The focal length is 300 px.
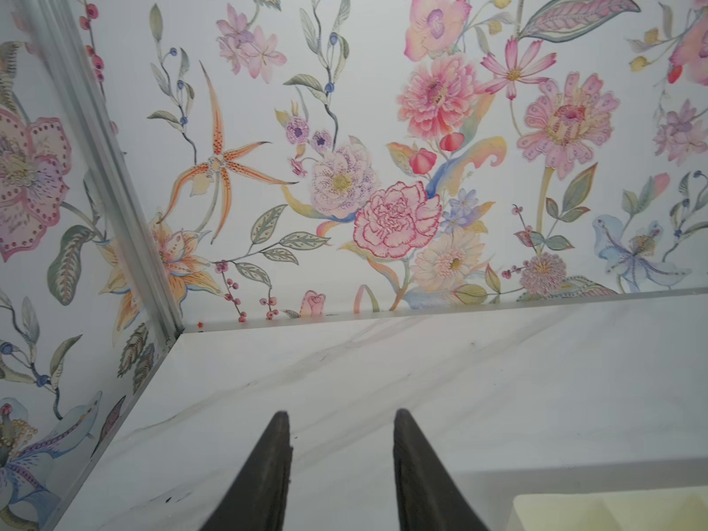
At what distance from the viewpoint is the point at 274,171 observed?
483mm

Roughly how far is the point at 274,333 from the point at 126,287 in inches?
10.11

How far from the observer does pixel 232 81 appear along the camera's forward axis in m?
0.423

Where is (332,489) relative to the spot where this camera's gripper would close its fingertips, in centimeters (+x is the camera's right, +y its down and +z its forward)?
(-1.9, 16.9, 21.9)

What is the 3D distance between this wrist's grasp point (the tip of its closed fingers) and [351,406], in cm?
32.8

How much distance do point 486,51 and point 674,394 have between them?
492mm

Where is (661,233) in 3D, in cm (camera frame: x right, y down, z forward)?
(57.0, -5.6, 57.4)

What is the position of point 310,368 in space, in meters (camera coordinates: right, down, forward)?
(-0.067, 0.146, 0.457)

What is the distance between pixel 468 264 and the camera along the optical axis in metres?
0.578

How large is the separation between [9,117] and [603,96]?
0.794 metres

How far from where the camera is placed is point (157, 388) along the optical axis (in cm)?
43.7

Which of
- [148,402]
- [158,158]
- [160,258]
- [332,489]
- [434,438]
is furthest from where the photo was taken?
[160,258]

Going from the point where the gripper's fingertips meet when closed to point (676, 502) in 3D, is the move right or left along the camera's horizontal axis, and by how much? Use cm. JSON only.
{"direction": "right", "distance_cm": 25.8}

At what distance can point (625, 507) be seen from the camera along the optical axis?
24.9 cm

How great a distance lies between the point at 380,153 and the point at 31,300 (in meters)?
0.495

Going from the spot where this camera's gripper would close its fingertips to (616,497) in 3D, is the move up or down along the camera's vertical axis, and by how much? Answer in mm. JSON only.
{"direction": "down", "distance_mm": 119}

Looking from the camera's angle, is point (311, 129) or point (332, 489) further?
point (311, 129)

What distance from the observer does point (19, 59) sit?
0.331m

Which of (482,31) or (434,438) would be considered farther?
(482,31)

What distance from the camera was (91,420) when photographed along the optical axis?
0.409 m

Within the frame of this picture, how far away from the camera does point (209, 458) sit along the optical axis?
346 millimetres

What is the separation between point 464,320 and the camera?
535mm

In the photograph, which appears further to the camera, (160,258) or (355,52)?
(160,258)

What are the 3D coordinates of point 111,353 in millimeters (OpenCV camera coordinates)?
(-377, 127, 451)

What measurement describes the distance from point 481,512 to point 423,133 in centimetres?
45.6

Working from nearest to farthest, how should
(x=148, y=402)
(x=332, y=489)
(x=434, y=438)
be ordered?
(x=332, y=489), (x=434, y=438), (x=148, y=402)

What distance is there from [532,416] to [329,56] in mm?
520
